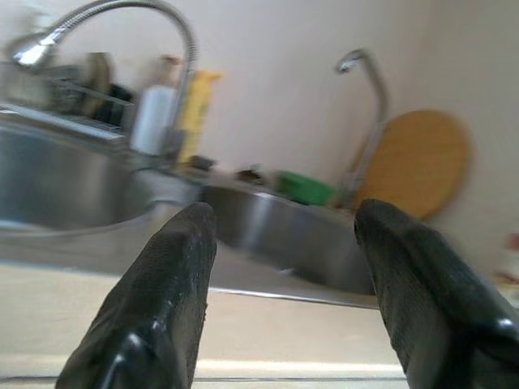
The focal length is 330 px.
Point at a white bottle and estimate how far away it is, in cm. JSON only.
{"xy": [152, 125], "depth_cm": 60.4}
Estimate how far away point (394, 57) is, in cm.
83.6
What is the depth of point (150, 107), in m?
0.60
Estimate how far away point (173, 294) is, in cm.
6.0
